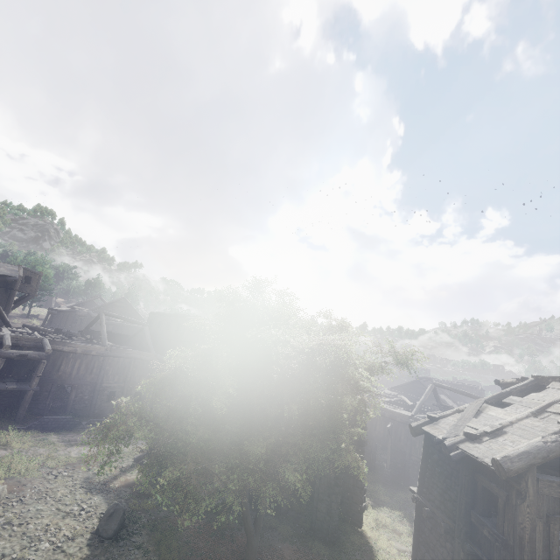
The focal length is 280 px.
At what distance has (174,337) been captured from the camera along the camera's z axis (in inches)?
1286

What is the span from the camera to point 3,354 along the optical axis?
1880cm

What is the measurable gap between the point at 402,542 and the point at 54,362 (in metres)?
27.4

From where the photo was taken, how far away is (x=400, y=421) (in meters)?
25.8

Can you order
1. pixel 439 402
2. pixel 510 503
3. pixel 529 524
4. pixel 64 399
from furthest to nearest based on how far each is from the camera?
pixel 439 402 → pixel 64 399 → pixel 510 503 → pixel 529 524

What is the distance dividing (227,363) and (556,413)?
11.8 m

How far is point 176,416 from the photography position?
9547mm

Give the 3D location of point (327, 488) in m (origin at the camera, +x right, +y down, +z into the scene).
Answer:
(2.50, 10.96, 14.70)

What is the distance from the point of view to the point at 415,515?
39.7 ft

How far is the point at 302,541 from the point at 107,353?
21.5m

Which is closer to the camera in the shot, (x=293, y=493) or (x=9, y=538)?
(x=9, y=538)

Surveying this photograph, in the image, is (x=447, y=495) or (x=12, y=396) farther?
(x=12, y=396)

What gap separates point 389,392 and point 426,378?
20.7ft

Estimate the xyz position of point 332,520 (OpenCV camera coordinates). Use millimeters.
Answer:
(2631, 12137, 14148)

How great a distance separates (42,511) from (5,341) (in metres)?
13.4

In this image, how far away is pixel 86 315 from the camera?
39.8 metres

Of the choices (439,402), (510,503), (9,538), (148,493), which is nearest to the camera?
(510,503)

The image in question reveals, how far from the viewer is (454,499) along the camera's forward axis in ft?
34.0

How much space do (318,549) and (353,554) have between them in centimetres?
181

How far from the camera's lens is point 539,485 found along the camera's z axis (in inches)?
312

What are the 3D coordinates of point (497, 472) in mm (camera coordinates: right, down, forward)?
(6425, 5675, 8273)

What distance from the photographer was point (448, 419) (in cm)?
1235

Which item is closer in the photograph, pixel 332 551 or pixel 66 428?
pixel 332 551
